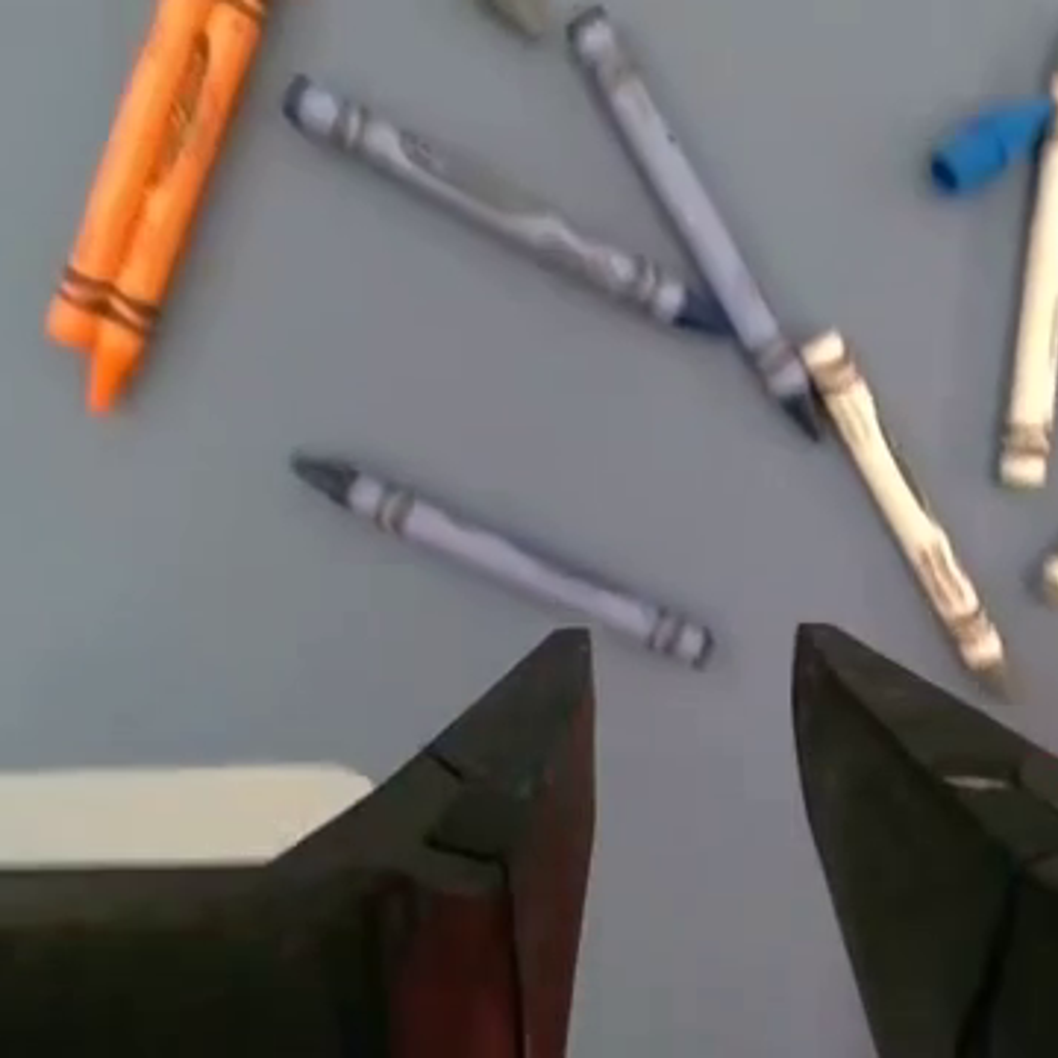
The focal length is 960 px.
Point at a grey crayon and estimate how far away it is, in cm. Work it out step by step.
Pixel: (501, 559)
Opposite edges: (295, 463), (709, 652)
Span in the image = sqrt((709 - 295)^2 + (652 - 463)^2) = 455 px
Real span ≈ 9.2 cm
Depth = focal length * real span / span in the image = 960 * 9.2 / 455 = 19.4 cm
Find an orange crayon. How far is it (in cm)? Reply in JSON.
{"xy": [148, 189], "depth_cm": 17.5}
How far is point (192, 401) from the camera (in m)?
0.188
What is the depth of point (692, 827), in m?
0.212
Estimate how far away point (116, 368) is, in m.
0.180
